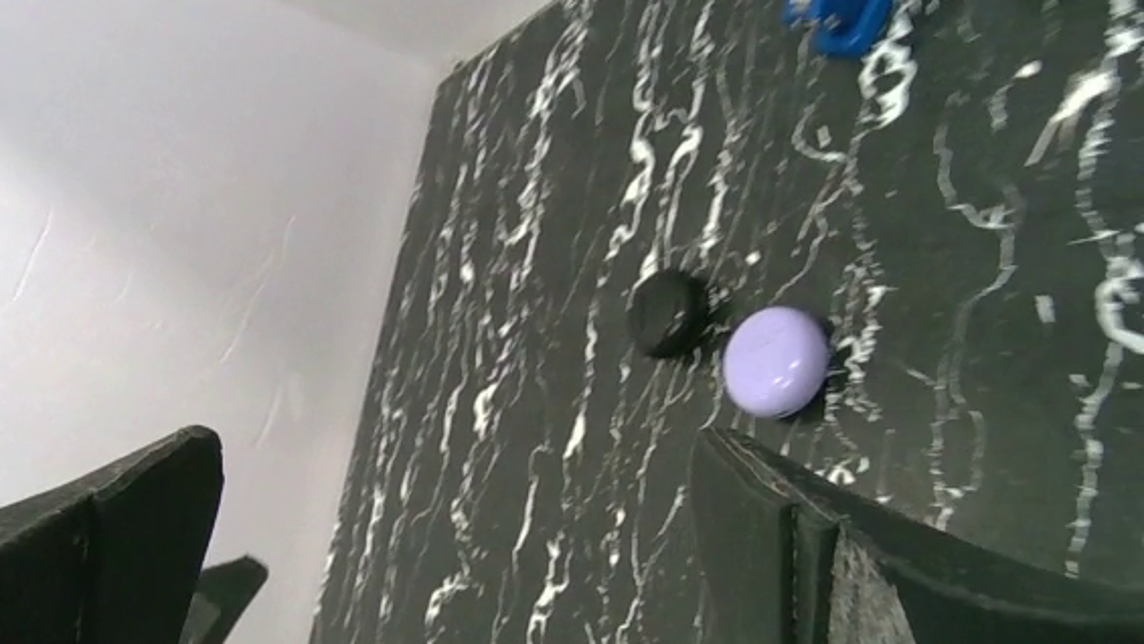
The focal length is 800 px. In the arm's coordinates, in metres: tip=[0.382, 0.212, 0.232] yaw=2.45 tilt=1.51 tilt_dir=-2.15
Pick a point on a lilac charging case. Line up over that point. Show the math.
Lilac charging case: at (776, 353)
Where the gripper would land: (1052, 593)
Offset right in the picture ≈ -0.062 m
Offset up in the picture ≈ 0.115 m
Picture right, in the arm's axes = (cos(yaw), sin(yaw)) = (cos(2.45), sin(2.45)) = (-0.770, 0.638)
Picture up, in the arm's axes = (-sin(yaw), cos(yaw)) = (-0.638, -0.770)
Move = offset right * picture right + offset up * picture up = -0.062 * (-0.770, 0.638) + 0.115 * (-0.638, -0.770) = (-0.026, -0.128) m
Goal = tip + move = (0.382, 0.212) + (-0.026, -0.128) = (0.356, 0.084) m
Length of the move = sqrt((-0.026)^2 + (-0.128)^2) = 0.131 m
Already lined up (within 0.02 m)? 0.131 >= 0.02, so no
